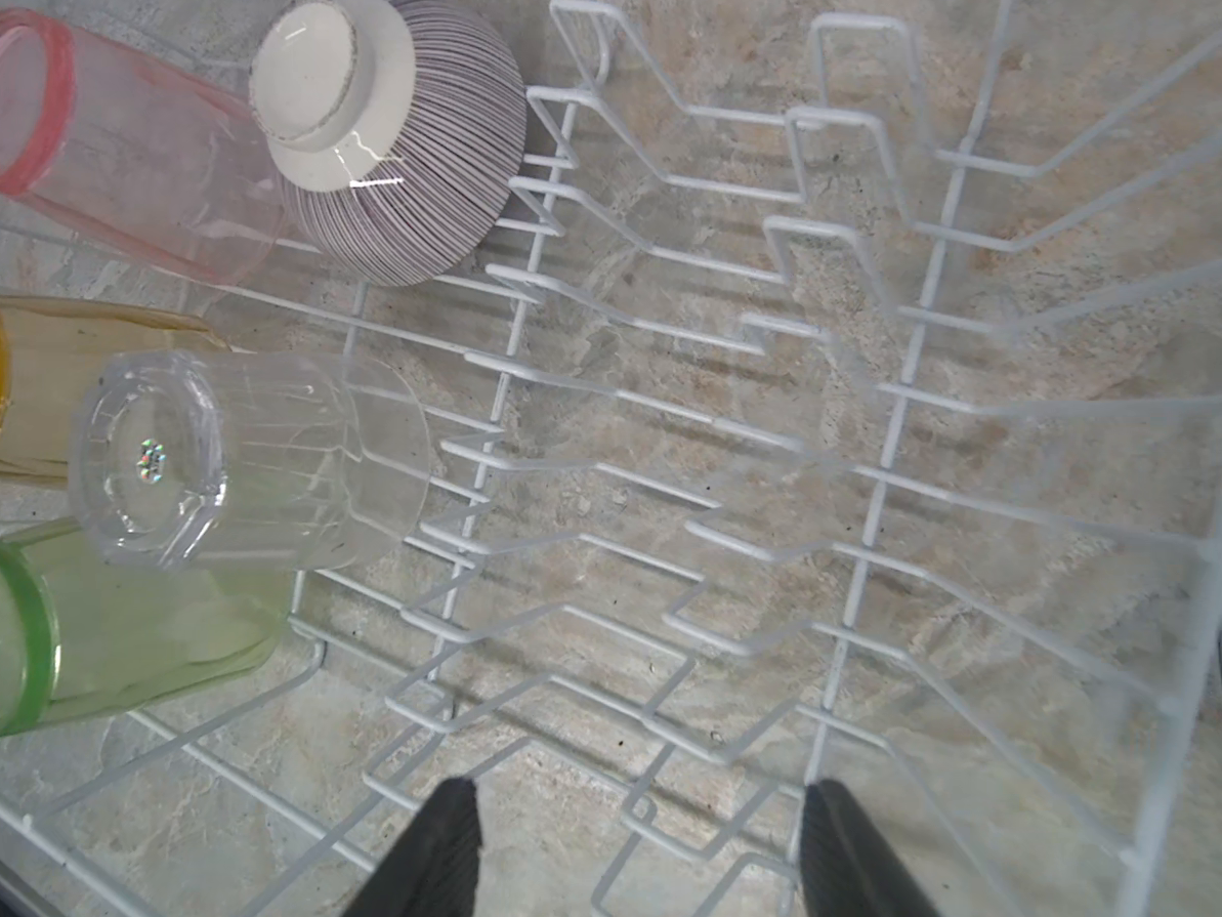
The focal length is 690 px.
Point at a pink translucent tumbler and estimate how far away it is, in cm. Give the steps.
Location: (93, 132)
Edges: (79, 232), (161, 62)
Span in pixels = √((161 - 79)² + (232 - 62)²) = 189 px
Real span ≈ 7.0 cm
Distance = focal length × real span / span in pixels = 690 × 7.0 / 189 = 25.6 cm
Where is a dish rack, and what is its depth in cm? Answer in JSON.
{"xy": [735, 299], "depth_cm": 26.8}
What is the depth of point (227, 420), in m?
0.211
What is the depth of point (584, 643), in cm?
28.1
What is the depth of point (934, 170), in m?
0.246
